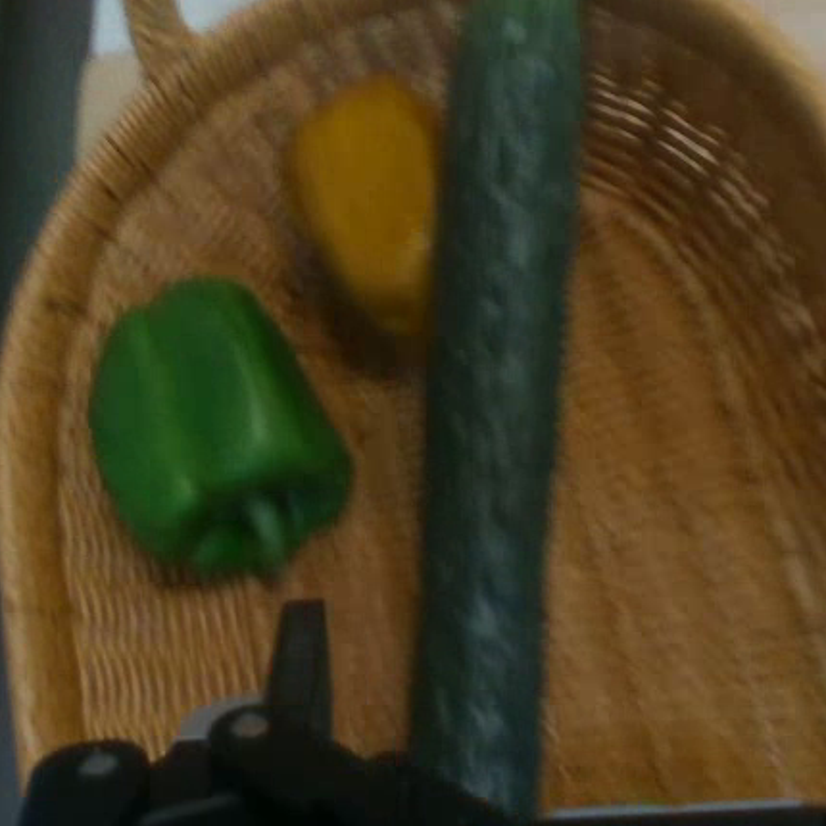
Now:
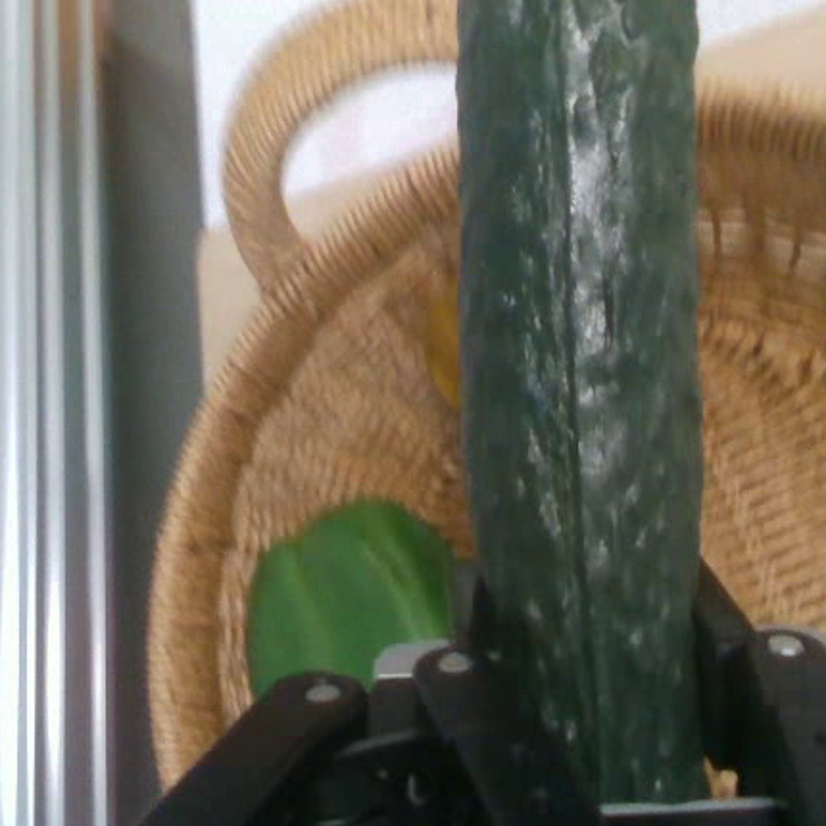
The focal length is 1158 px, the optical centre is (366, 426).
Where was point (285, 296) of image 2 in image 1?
[167, 86]
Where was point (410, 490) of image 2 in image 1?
[257, 294]
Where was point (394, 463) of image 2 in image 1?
[246, 273]
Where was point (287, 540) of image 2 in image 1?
[138, 314]
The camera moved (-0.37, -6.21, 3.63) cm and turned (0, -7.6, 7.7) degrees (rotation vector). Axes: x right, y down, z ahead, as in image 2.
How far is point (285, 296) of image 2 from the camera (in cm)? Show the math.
Same point in image 1: (167, 86)
Lens distortion: small
With the camera's turn undone = (167, 86) rotated by (0, 7.6, -7.7) degrees = (279, 111)
Disparity in y = 111 - 296 = -185 px
Pixels from centre = 111 - 426 = -315 px
Depth = (focal length × move down - pixels from centre × move ahead) / disparity = (1158 × (-6.21) - (-315) × 3.63) / (-185) = (-7191.18 - (-1143.45)) / (-185) = -6047.73 / (-185) = 32.7 cm
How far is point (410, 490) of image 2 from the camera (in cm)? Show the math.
Same point in image 1: (257, 294)
Lens distortion: small
With the camera's turn undone = (257, 294) rotated by (0, 7.6, -7.7) degrees = (394, 300)
Disparity in y = 300 - 490 = -190 px
Pixels from centre = 300 - 426 = -126 px
Depth = (focal length × move down - pixels from centre × move ahead) / disparity = (1158 × (-6.21) - (-126) × 3.63) / (-190) = (-7191.18 - (-457.38)) / (-190) = -6733.8 / (-190) = 35.4 cm
